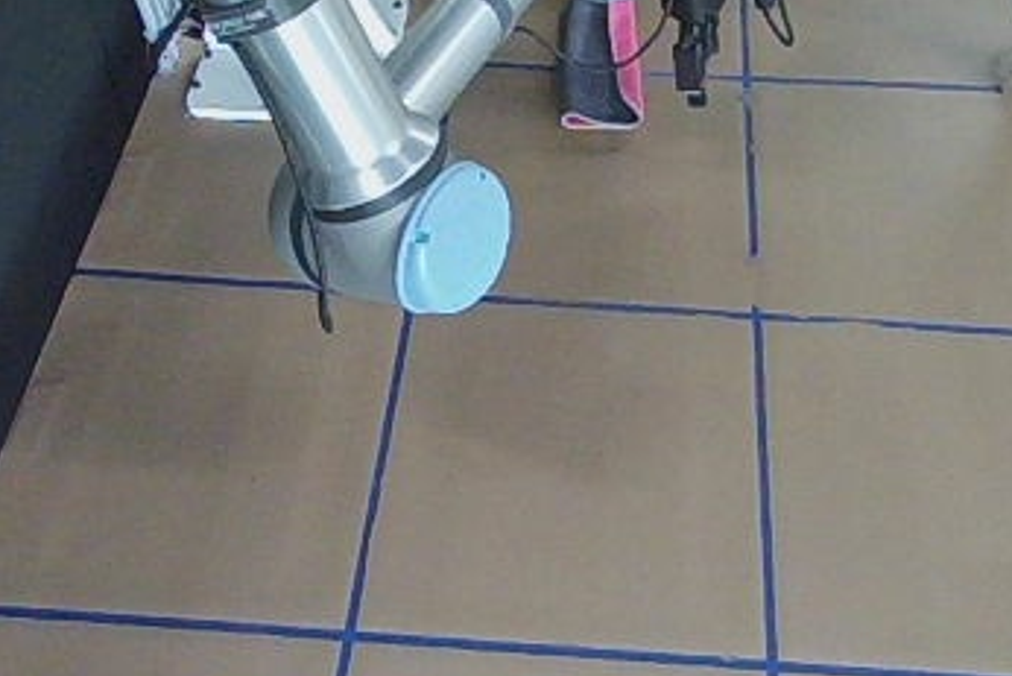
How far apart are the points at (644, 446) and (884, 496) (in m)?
0.25
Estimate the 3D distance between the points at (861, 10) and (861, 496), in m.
0.79
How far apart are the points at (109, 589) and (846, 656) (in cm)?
70.9
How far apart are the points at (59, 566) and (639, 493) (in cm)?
57.9
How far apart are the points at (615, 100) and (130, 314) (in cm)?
66.4
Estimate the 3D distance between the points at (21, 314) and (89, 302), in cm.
15.5
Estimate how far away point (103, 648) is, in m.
1.01
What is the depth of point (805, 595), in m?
1.05
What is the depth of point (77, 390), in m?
1.18
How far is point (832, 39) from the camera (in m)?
1.52
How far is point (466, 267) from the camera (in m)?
0.82
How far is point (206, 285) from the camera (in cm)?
126.3
